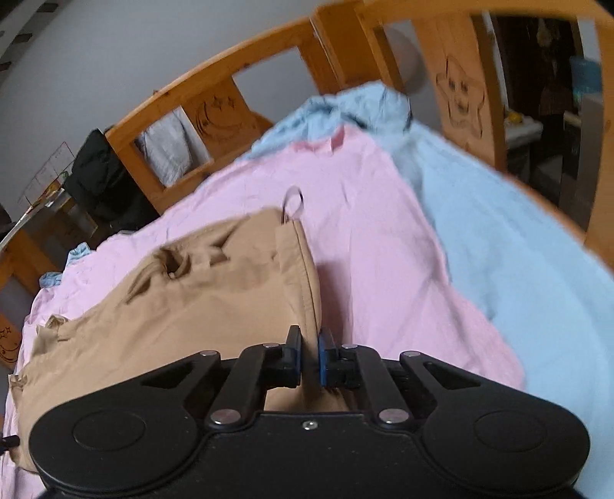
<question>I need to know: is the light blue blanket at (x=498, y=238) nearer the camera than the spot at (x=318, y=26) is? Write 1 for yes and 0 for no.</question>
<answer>1</answer>
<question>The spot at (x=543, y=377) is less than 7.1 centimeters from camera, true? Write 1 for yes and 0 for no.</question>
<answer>0</answer>
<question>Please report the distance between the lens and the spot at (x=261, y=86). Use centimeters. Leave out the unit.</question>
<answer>175</answer>
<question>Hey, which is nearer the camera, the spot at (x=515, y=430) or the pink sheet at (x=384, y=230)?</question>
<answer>spot at (x=515, y=430)</answer>
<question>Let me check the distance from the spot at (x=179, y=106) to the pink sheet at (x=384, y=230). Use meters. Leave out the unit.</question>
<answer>0.51</answer>
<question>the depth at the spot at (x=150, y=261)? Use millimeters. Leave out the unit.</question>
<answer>264</answer>
